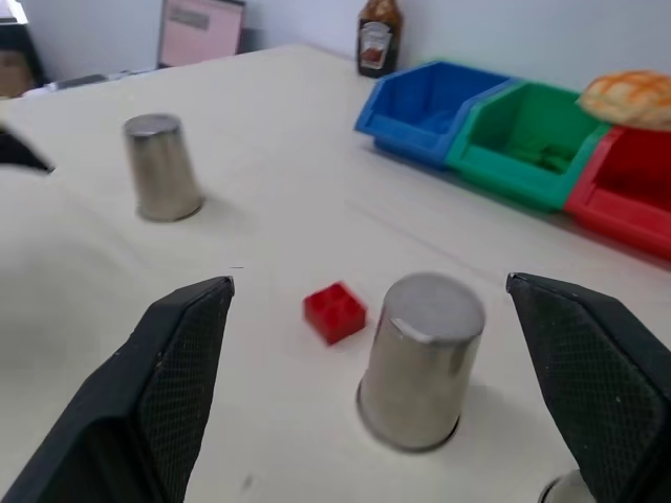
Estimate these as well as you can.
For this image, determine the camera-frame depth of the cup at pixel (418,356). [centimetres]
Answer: It's 18.8 centimetres away.
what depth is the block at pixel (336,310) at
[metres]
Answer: Approximately 0.271 metres.
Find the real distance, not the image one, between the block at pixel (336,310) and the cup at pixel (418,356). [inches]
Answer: That's roughly 3.6 inches.
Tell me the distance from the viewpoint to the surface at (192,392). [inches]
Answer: I'd estimate 2.9 inches.
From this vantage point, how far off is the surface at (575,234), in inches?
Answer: I'd say 15.2 inches.
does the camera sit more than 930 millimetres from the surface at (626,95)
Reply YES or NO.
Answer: NO
